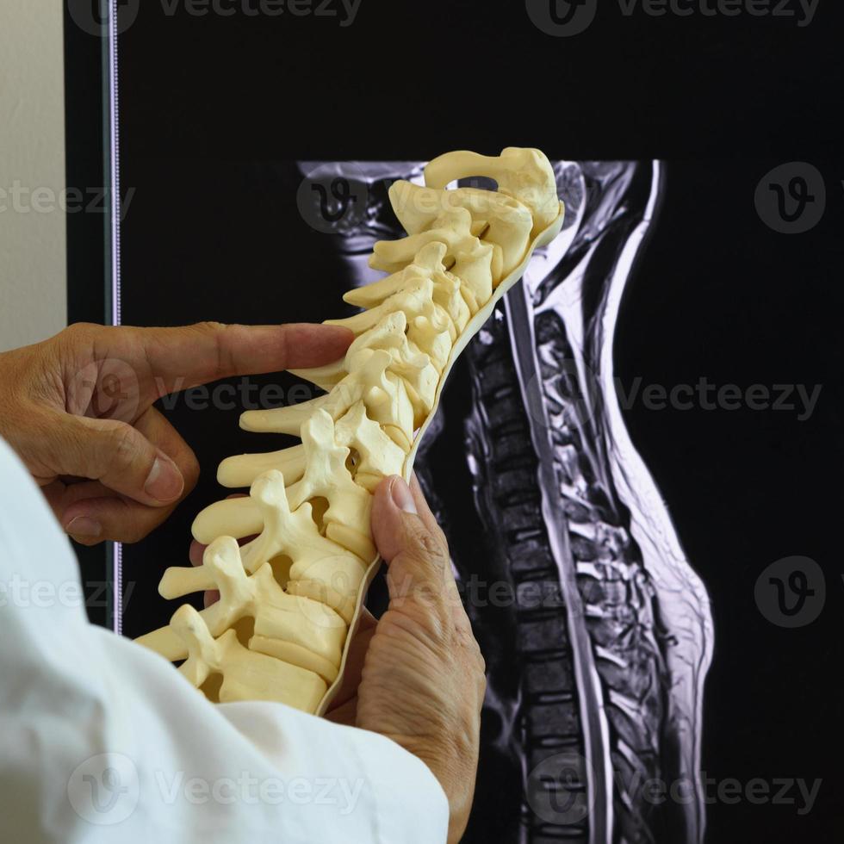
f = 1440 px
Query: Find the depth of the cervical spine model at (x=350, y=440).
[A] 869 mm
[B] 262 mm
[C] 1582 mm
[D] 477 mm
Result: D
